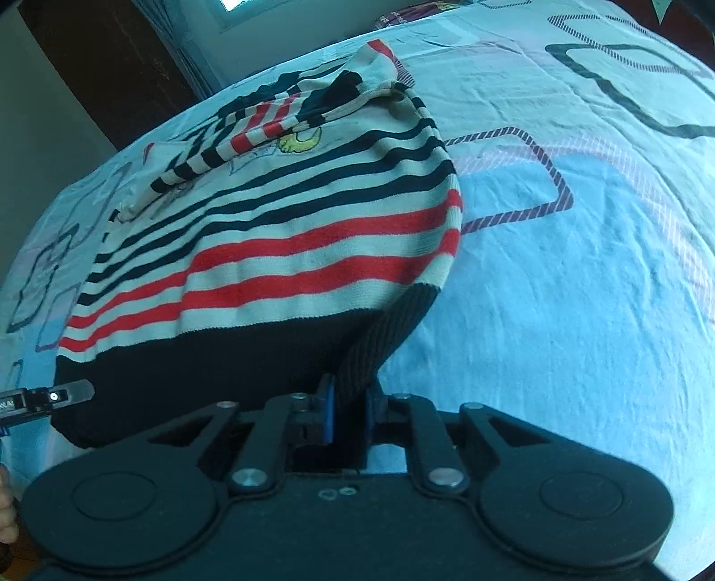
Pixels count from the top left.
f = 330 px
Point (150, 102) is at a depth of 169.1 centimetres.
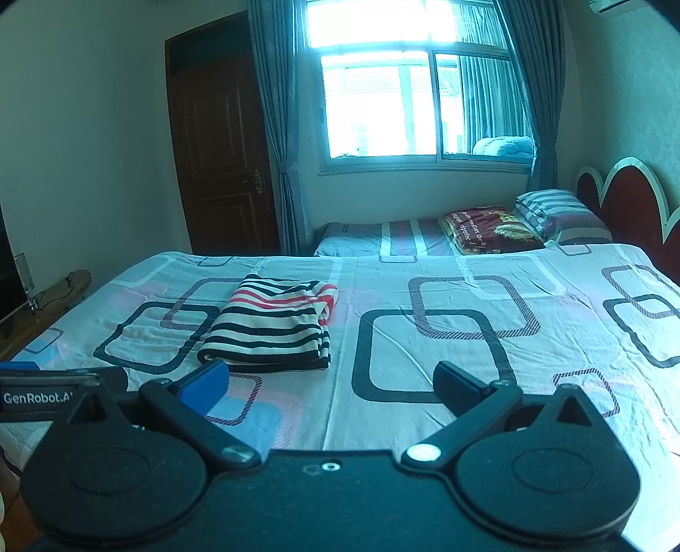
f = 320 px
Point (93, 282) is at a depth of 159.3 centimetres.
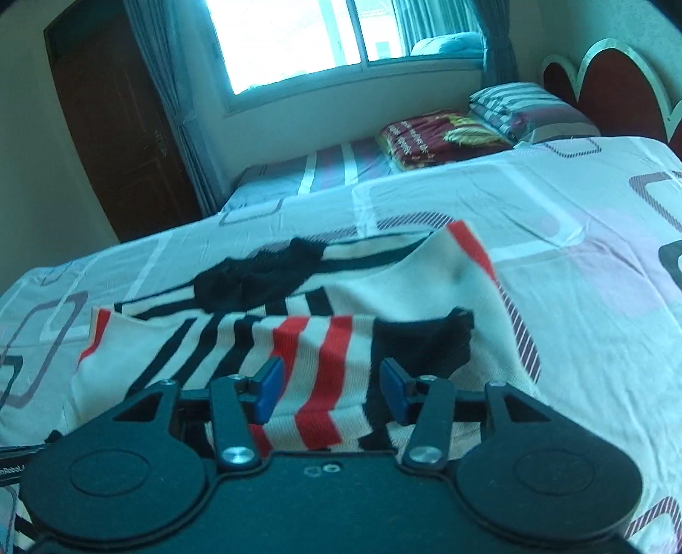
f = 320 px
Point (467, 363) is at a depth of 18.3 centimetres.
